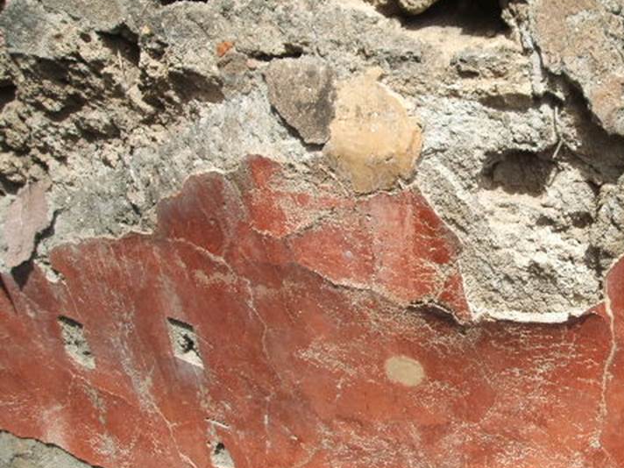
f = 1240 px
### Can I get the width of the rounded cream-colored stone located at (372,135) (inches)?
5.3 in.

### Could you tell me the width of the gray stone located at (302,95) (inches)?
3.6 in.

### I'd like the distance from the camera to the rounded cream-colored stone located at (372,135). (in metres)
1.719 m.

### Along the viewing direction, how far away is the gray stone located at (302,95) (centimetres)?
175.2 cm.

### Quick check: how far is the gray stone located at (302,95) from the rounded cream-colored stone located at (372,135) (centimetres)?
12.2 cm.

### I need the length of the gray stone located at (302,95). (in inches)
5.1 in.

